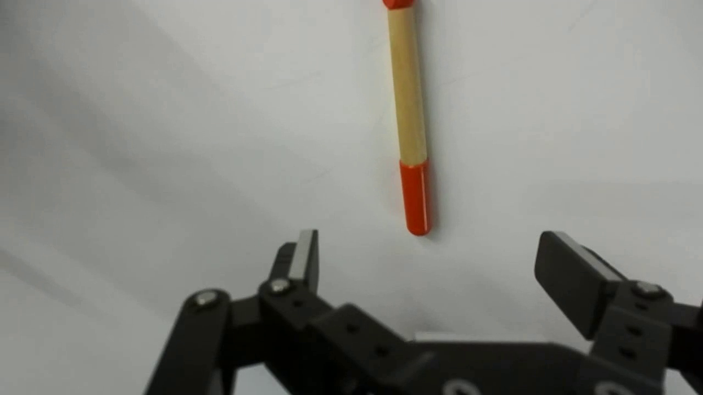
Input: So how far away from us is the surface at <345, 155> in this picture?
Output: Roughly 22 cm from the viewpoint.
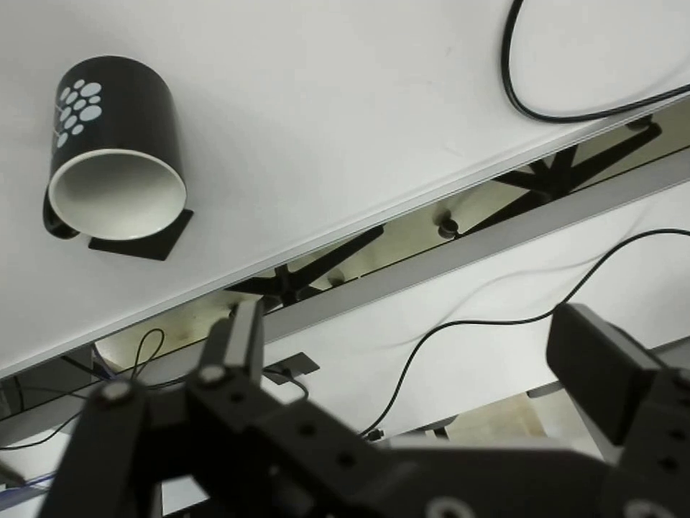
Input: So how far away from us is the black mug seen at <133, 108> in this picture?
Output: Roughly 32 cm from the viewpoint.
